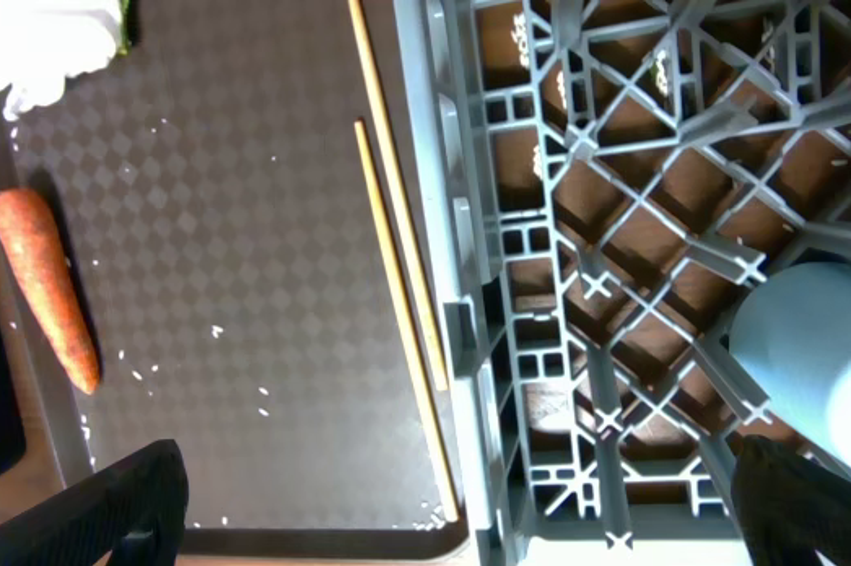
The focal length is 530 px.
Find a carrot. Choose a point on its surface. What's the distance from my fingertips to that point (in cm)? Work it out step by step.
Where the fingertips would meet: at (464, 483), depth ≈ 9.5 cm
Carrot: at (23, 220), depth ≈ 31.6 cm
Forward = object depth − fingertip depth = 31.6 − 9.5 = 22.1 cm
Right of the fingertips ≈ -26.7 cm
Down from the fingertips ≈ -7.7 cm
Total distance = √(forward² + right² + down²) = √(22.1² + (-26.7)² + (-7.7)²) = 35.5 cm
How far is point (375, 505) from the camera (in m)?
0.33
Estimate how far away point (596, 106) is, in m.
0.26
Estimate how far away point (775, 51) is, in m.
0.24
